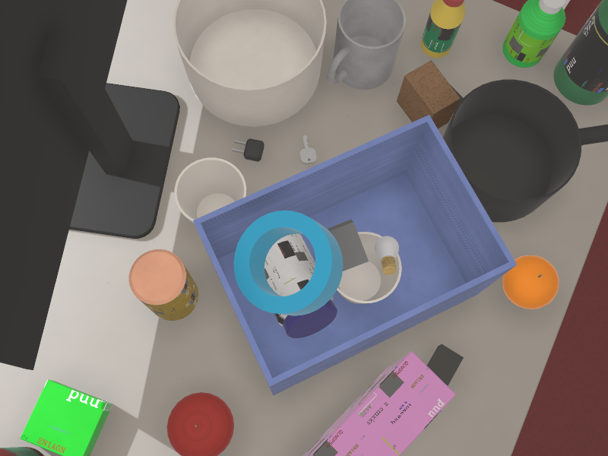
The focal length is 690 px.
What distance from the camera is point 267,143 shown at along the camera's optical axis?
98.0cm

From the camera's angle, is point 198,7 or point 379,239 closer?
point 379,239

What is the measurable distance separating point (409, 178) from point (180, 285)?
0.357 m

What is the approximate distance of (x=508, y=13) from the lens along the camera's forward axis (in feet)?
3.441

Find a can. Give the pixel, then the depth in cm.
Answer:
(163, 284), 79.5 cm

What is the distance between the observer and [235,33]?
40.36 inches

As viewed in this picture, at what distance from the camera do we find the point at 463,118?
0.980 metres

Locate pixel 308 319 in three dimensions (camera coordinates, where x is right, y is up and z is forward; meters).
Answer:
(0.005, -0.109, 0.824)

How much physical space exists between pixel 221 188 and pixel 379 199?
8.55 inches

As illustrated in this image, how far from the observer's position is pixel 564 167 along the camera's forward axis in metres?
0.924

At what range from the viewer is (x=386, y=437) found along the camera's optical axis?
0.679 metres

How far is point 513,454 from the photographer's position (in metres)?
1.768

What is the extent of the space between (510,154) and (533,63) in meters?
0.149

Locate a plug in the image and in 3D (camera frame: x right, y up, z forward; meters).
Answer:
(251,149), at (-0.072, 0.109, 0.957)

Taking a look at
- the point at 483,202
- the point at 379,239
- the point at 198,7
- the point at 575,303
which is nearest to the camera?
the point at 379,239

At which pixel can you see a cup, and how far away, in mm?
[208, 187], 933 mm

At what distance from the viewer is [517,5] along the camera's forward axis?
2150mm

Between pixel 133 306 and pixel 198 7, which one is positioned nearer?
pixel 133 306

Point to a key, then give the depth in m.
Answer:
(308, 153), 0.973 m

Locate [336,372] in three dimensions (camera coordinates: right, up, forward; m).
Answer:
(0.042, -0.185, 0.891)

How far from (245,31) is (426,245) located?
413mm
